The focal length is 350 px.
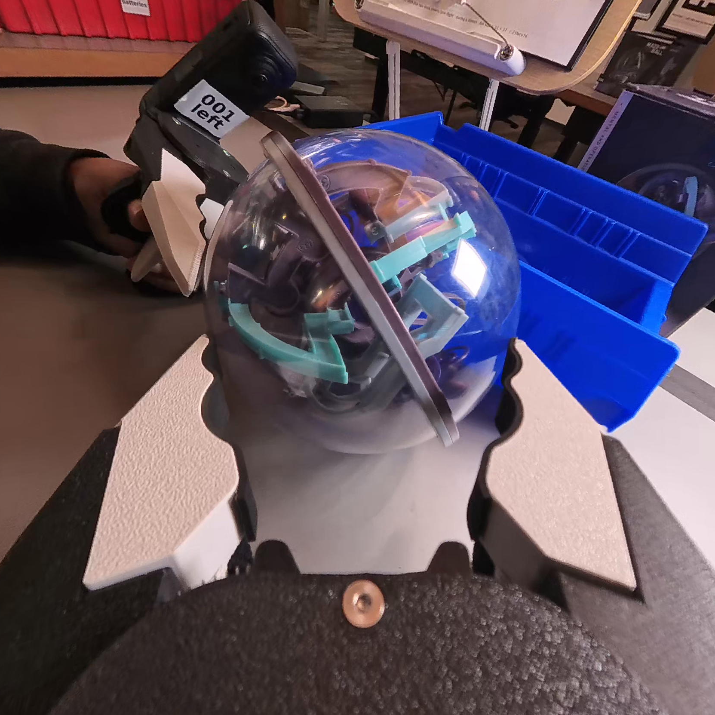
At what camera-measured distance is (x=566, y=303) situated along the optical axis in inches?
7.63

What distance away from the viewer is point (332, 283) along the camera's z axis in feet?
0.37

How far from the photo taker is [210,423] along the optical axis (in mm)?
89

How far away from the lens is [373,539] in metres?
0.19

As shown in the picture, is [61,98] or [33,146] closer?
[33,146]

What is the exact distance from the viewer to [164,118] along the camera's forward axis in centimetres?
21.9

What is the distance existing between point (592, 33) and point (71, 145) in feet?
1.81

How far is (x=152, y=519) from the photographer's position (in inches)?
2.55

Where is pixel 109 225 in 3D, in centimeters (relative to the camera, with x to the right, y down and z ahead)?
(-17.5, -9.3, 25.1)

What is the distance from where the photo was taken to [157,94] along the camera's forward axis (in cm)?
23.1

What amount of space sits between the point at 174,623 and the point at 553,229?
41.7 cm

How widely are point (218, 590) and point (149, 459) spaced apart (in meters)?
0.04

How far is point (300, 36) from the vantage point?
4.52 meters

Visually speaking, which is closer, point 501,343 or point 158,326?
point 501,343

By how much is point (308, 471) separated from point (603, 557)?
0.17 meters

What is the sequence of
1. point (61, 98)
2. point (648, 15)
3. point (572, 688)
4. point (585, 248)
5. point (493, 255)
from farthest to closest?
point (648, 15) > point (61, 98) > point (585, 248) > point (493, 255) > point (572, 688)

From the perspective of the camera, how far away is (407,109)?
126.82 inches

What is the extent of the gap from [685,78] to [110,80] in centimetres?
199.7

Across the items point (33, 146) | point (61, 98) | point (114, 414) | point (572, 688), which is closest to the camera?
point (572, 688)

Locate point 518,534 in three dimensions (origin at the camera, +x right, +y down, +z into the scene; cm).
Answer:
(3.0, 3.3, 6.3)

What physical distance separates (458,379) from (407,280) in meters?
0.04

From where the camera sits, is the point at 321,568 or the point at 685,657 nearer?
the point at 685,657

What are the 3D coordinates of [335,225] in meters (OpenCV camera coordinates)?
(-0.006, -0.038, 0.102)
